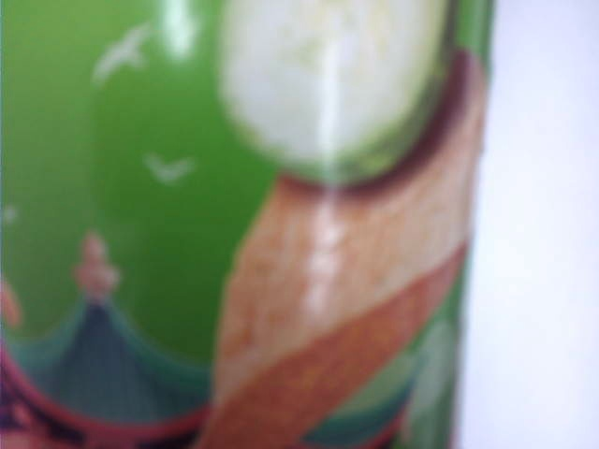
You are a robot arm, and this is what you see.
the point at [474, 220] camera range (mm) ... 270
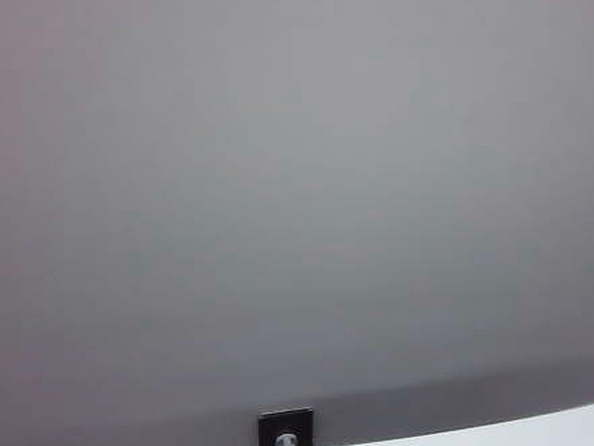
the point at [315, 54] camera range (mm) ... 771
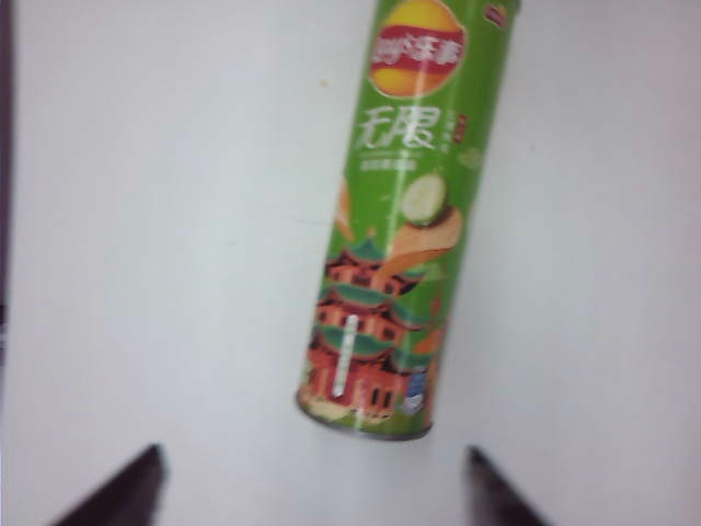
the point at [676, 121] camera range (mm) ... 250
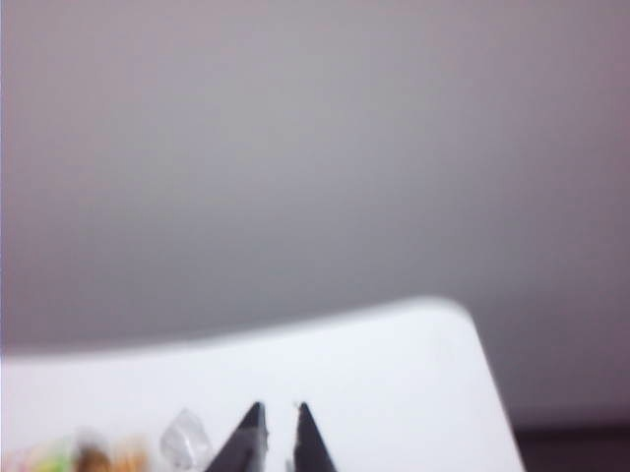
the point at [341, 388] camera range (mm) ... 444
